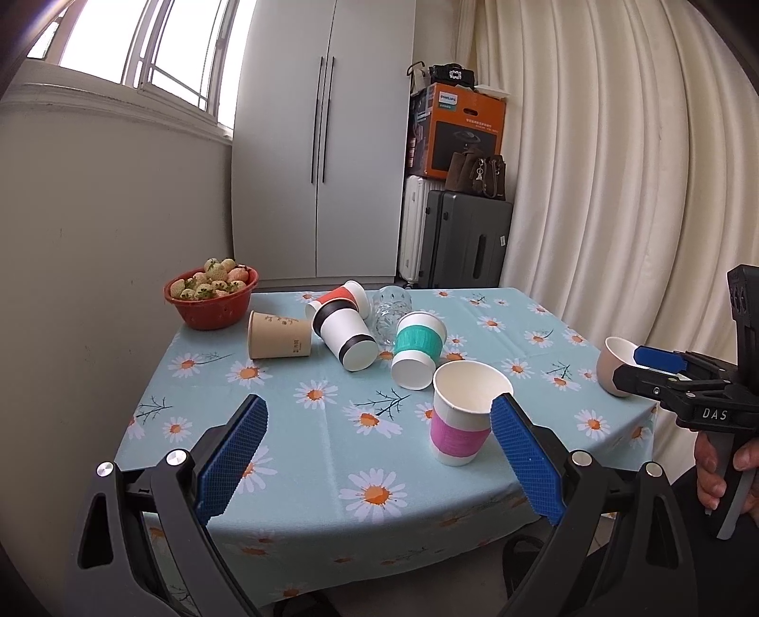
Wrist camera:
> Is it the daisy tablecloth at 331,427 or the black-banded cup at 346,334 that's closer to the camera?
daisy tablecloth
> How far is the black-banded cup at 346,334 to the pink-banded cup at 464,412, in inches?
8.1
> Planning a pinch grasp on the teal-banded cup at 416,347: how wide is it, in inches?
2.4
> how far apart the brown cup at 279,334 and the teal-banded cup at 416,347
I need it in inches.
7.2
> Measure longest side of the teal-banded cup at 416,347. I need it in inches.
4.3
